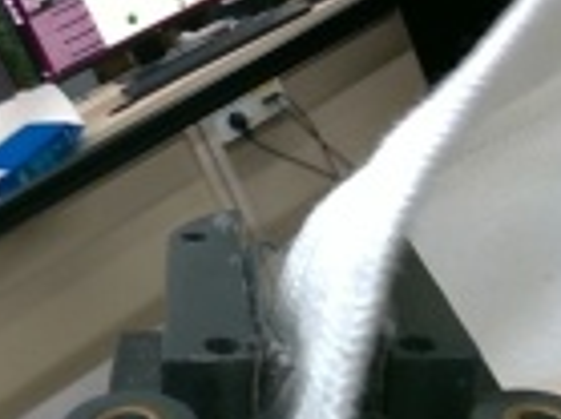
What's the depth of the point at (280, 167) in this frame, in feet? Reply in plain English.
Maybe 6.4 feet.

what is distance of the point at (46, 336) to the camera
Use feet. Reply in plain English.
5.7 feet or so.

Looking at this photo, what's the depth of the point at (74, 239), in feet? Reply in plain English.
About 5.7 feet.

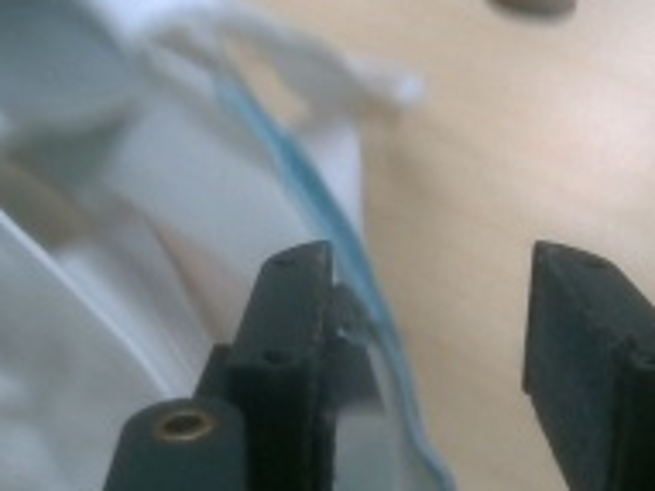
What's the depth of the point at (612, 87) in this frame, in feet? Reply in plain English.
Maybe 1.1 feet.

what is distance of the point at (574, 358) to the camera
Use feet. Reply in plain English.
0.3 feet or so.

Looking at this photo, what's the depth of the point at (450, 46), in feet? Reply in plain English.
About 1.1 feet.

